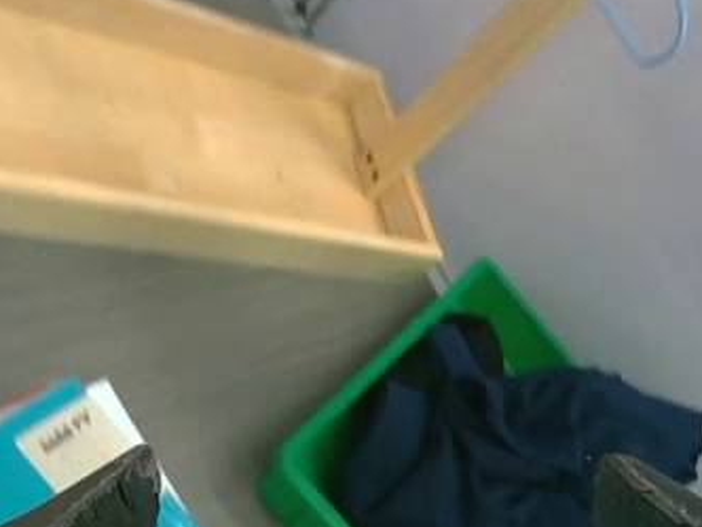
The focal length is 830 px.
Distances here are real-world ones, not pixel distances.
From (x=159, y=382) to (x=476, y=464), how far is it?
242 mm

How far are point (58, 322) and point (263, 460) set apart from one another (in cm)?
17.6

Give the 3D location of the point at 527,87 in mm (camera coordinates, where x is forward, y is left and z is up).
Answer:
(867, -182, 178)

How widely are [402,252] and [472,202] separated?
18.3cm

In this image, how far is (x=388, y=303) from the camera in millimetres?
803

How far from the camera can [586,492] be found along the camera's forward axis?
23.93 inches

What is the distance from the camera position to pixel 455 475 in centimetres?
60.7

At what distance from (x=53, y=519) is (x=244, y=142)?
2.317 ft

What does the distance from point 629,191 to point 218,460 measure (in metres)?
0.473

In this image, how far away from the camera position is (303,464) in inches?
24.93

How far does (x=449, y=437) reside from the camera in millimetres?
631

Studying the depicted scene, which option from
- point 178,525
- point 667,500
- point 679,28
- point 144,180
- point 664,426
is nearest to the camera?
point 667,500

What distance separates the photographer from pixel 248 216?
67.8cm

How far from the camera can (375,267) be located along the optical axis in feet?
2.584

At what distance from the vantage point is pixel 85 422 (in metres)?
0.528

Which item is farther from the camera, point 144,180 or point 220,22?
point 220,22

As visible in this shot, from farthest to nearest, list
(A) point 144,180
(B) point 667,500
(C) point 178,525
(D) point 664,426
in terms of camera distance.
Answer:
1. (A) point 144,180
2. (D) point 664,426
3. (C) point 178,525
4. (B) point 667,500

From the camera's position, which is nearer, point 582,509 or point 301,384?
point 582,509

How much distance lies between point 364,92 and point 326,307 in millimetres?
276

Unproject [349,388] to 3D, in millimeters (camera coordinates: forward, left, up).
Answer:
(628, 0, -95)

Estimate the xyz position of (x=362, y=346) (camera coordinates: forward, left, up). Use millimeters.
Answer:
(752, -11, -75)

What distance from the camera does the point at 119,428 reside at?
541mm
